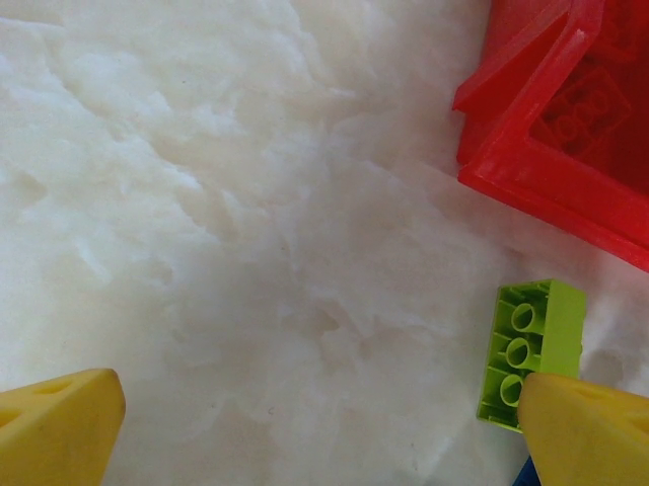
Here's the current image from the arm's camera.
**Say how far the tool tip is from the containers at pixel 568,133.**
My estimate: 189 millimeters.

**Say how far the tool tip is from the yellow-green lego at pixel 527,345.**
My estimate: 115 millimeters.

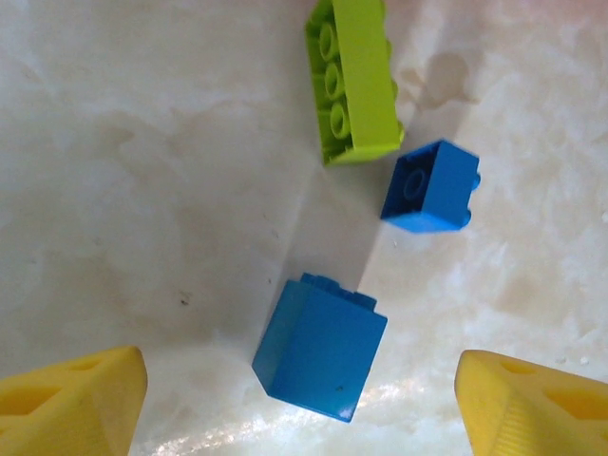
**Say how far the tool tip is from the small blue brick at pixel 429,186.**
My estimate: 85 millimeters.

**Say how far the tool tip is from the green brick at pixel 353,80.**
My estimate: 99 millimeters.

